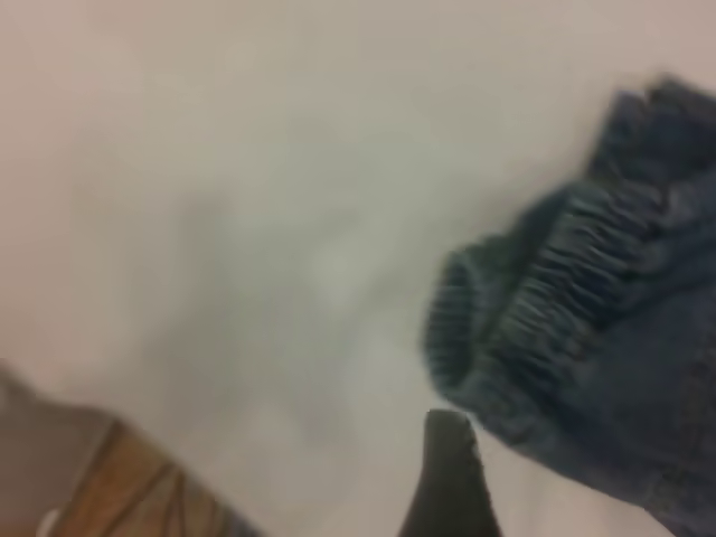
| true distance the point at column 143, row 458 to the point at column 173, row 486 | 28 mm |
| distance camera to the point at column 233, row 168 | 446 mm |
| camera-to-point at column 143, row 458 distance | 460 mm |
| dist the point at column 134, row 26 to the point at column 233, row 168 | 120 mm |
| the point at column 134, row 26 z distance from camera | 461 mm |
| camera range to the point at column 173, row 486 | 455 mm |
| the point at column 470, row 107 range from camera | 408 mm |
